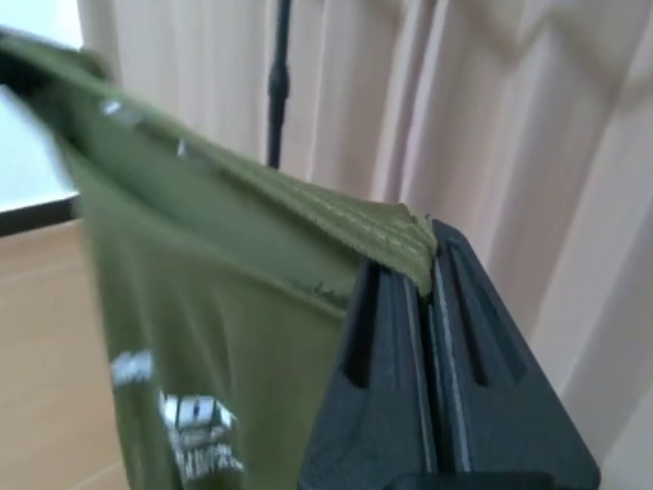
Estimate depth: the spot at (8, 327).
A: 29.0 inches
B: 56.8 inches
B
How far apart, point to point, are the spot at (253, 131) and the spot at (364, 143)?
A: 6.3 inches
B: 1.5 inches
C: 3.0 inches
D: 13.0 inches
D
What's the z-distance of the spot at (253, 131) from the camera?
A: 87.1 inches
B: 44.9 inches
B
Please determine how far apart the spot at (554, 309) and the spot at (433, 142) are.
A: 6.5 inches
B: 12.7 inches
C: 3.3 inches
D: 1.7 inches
B
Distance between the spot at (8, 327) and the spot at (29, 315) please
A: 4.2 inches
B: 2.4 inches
B
